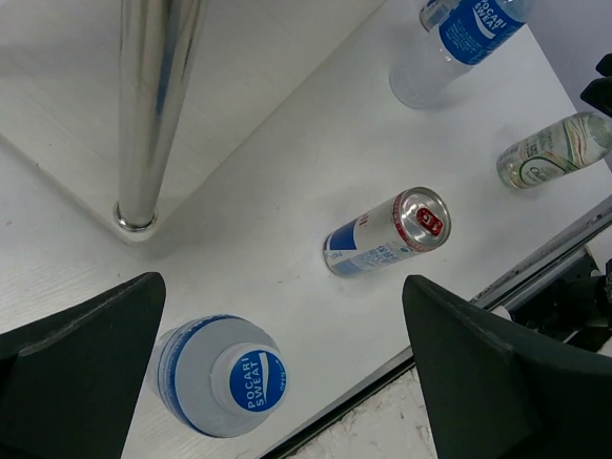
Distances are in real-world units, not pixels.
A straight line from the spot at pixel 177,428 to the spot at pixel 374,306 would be 22.2 cm long.
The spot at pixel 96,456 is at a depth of 9.9 cm.
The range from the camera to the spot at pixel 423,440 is 41.6 cm.
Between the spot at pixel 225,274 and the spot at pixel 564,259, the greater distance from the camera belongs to the spot at pixel 564,259.
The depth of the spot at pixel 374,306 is 43.6 cm.
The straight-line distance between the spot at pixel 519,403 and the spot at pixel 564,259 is 59.4 cm.
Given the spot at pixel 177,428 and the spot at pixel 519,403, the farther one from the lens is the spot at pixel 177,428.
